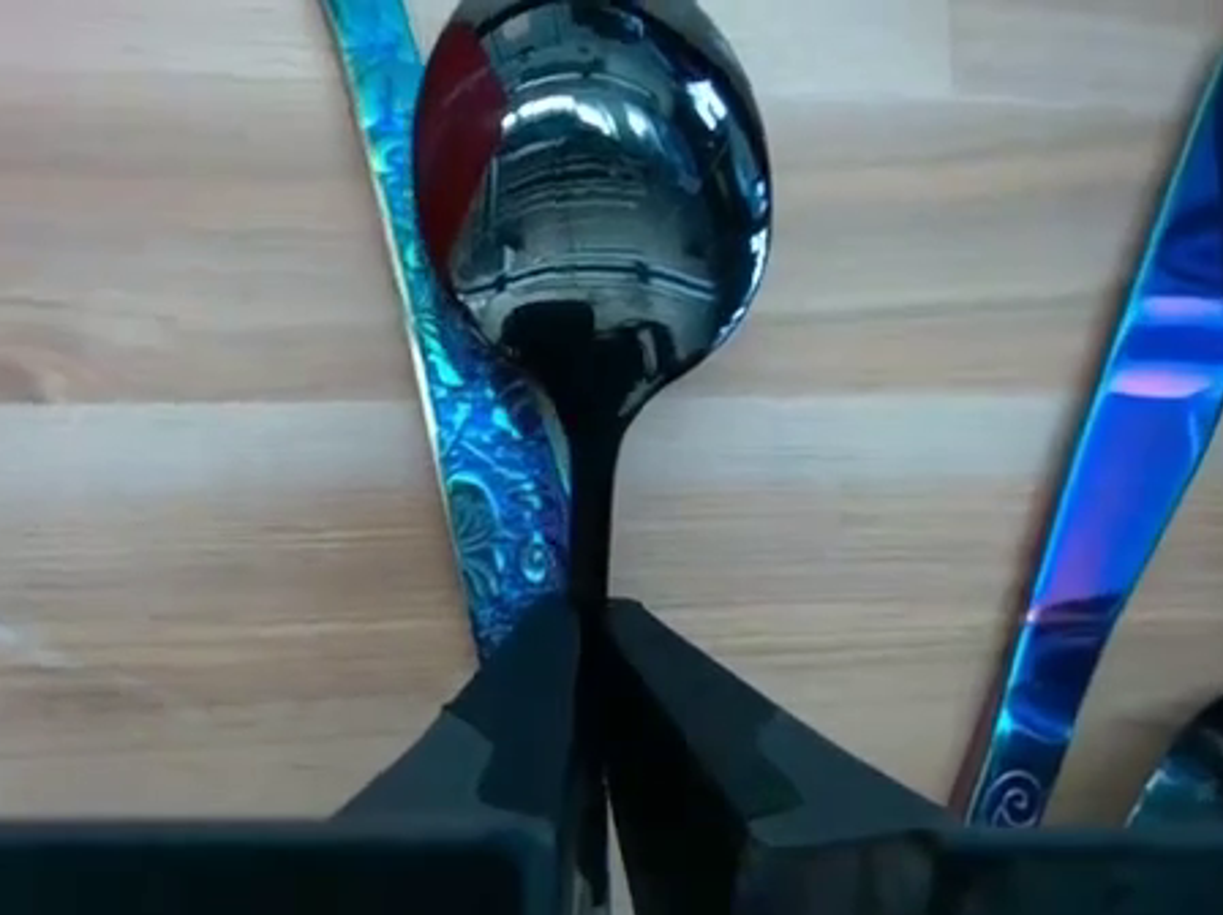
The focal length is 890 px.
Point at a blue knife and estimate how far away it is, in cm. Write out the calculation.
Location: (1137, 409)
Edge pixels: (1084, 415), (1203, 456)
Span in the image = √((1203 - 1084)² + (456 - 415)²) = 126 px
True span ≈ 1.9 cm
Depth = focal length · true span / span in the image = 890 · 1.9 / 126 = 13.4 cm
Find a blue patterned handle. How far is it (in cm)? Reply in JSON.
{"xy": [461, 409], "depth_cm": 11.5}
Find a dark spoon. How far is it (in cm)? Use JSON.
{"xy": [592, 164], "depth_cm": 10.0}
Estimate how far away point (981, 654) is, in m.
0.125
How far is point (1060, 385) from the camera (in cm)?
12.9
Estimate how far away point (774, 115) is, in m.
0.126
